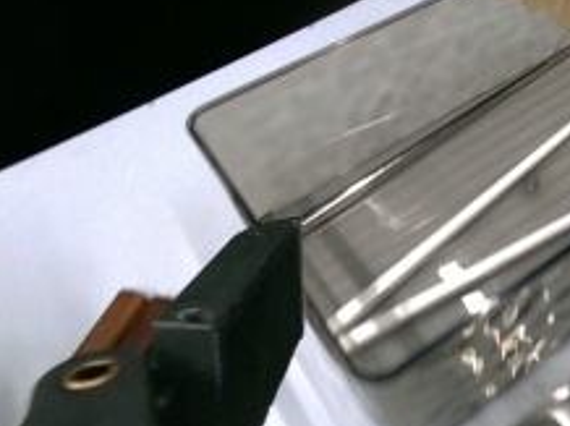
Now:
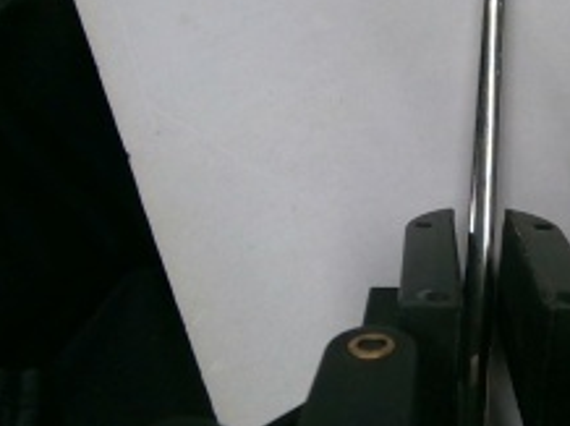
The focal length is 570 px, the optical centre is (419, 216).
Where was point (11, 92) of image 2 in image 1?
out of view
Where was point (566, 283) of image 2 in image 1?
on the gripper
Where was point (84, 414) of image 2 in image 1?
out of view
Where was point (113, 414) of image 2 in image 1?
out of view
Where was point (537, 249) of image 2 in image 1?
on the gripper
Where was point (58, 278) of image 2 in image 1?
out of view
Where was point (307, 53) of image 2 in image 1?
out of view
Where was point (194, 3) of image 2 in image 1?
out of view
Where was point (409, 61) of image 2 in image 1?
out of view
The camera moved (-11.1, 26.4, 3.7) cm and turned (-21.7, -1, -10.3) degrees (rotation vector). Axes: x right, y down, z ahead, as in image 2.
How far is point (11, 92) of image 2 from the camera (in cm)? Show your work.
Same point in image 1: out of view, so can't triangulate
Depth by eye ≈ 21.3 cm
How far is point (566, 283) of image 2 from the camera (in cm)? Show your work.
Same point in image 1: it moves with the camera, so can't triangulate
Depth by eye ≈ 7.6 cm
